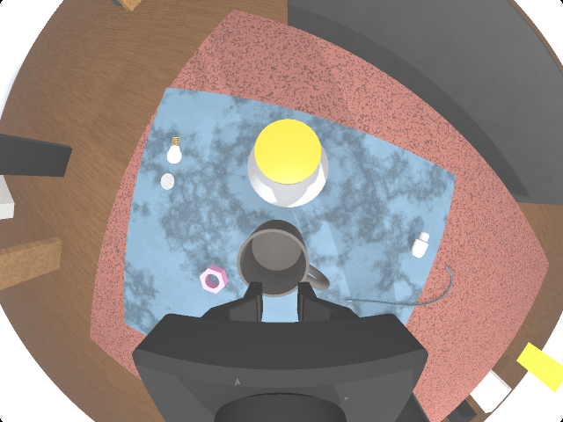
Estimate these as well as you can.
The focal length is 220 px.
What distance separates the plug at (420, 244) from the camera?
25.5 centimetres

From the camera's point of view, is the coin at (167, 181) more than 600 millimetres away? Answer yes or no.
no

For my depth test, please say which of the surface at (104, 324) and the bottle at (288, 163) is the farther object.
the surface at (104, 324)

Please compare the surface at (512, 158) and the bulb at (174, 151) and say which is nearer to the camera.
the bulb at (174, 151)

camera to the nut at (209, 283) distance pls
27.8 centimetres

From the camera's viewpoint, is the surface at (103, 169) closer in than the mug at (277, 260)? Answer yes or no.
no

